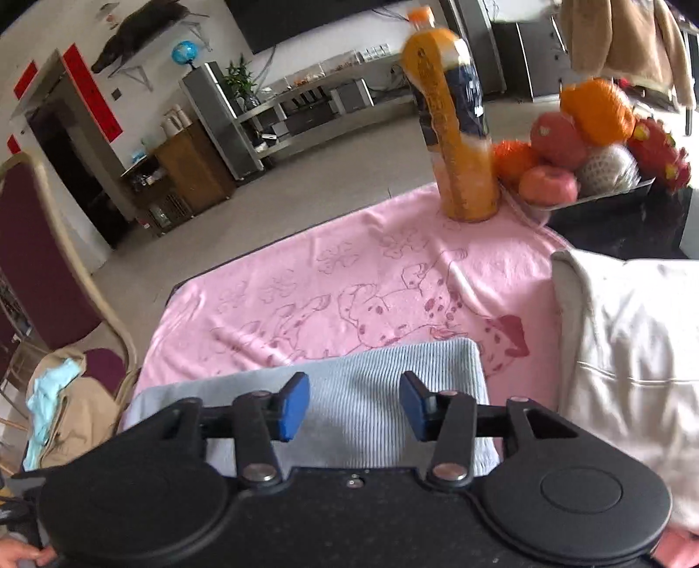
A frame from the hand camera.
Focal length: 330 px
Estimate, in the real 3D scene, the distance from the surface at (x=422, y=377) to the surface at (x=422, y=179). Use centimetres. ~124.4 centimetres
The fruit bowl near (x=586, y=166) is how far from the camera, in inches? ~12.6 inches
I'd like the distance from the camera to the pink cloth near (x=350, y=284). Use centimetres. ~42.7 centimetres
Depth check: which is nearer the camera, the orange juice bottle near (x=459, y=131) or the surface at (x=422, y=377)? The surface at (x=422, y=377)
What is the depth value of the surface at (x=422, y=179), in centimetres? ~131.7 centimetres
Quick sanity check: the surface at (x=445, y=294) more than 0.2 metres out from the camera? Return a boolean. True
